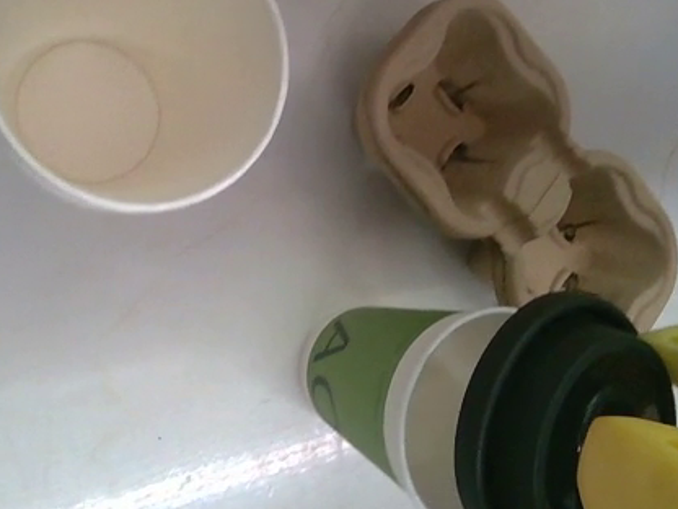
Operator: Would turning the camera left swing it toward or away from the cardboard carrier seen at column 515, row 159?
Robot: away from
Operator: To widen the gap between the cardboard carrier seen at column 515, row 159 and the lidless green cup seen at column 369, row 380 by nudging only the lidless green cup seen at column 369, row 380, which side of the lidless green cup seen at column 369, row 380 do you touch, left or right, in the camera's view?
Robot: right
Operator: From the camera's view, to which side is the gripper displaced from the lidless green cup seen at column 369, row 380, left or right?
Robot: left
